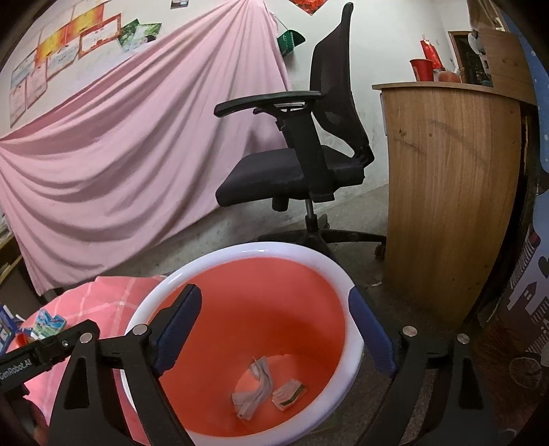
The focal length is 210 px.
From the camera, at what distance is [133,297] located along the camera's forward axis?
26.0 centimetres

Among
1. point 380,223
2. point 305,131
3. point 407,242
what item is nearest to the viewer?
point 305,131

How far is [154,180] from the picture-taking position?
871 millimetres

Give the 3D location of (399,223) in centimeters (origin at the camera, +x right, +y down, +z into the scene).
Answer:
(39.3, -1.9, 56.5)

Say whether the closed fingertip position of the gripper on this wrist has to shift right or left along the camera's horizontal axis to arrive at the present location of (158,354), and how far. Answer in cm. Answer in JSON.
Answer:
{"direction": "left", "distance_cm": 4.2}

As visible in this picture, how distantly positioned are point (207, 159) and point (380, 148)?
48.65 inches

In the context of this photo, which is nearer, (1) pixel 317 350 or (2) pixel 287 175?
(1) pixel 317 350

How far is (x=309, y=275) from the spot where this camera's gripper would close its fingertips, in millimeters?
136

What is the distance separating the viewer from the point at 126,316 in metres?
0.219

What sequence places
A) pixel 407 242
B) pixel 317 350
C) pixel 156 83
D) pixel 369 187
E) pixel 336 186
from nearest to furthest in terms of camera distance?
pixel 317 350 < pixel 336 186 < pixel 407 242 < pixel 156 83 < pixel 369 187

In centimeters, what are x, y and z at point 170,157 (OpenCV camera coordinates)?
(-48.0, -33.5, 86.8)

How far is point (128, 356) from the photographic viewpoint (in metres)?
0.049

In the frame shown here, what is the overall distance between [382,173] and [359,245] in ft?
2.674

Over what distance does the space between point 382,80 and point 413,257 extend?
142.5 centimetres

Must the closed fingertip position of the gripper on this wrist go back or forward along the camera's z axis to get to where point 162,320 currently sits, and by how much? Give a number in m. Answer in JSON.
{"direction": "back", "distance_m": 0.057}

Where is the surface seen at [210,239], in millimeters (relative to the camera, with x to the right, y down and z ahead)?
(-348, 60, 1150)

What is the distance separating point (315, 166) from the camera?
17.50 inches

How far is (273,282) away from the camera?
0.980 feet

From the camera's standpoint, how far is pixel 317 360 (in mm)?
370

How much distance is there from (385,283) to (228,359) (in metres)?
0.645

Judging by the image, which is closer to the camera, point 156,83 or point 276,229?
point 156,83

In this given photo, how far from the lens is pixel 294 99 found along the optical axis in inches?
13.87

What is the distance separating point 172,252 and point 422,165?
1198mm

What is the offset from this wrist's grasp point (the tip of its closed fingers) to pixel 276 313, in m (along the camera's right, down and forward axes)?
(0.006, 0.102, 0.201)

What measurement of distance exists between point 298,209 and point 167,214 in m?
0.754

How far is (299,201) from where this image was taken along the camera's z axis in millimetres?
1264

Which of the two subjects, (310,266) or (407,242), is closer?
(310,266)
